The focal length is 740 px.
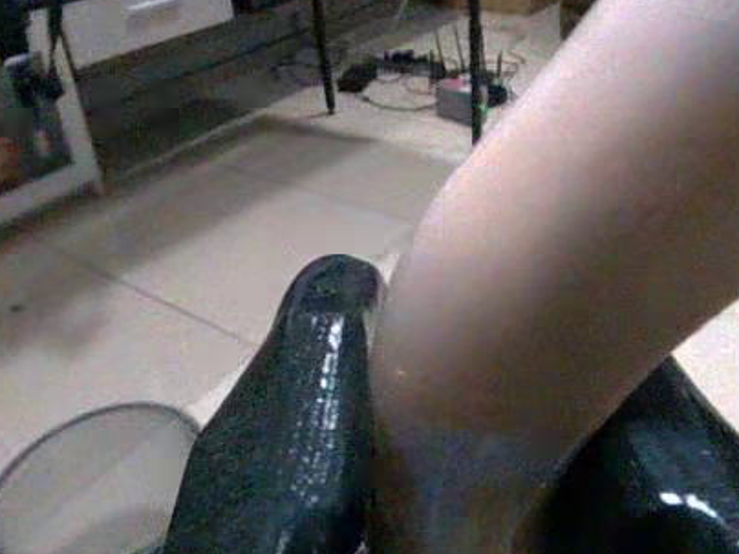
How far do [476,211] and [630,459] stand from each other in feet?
0.074

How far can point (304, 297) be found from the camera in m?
0.073

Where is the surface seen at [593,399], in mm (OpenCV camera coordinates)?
(18, 10, 60)

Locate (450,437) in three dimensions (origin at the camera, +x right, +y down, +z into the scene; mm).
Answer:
(7, 13, 63)

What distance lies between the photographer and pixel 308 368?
61 mm

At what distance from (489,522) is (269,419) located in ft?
0.076

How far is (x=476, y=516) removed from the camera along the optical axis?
0.221ft

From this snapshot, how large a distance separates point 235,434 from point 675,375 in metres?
0.039

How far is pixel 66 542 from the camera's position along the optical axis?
0.897 metres

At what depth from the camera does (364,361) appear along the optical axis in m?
0.065

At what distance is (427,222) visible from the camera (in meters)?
0.065

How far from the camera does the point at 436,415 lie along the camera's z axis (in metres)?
0.063

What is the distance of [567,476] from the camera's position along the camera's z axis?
0.065 meters

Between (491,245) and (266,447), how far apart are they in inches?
0.90
